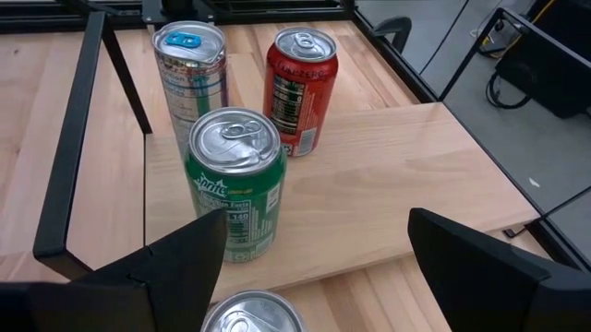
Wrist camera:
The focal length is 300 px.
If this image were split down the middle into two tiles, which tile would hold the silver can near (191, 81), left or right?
left
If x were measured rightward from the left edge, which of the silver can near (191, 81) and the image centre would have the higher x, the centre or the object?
the centre
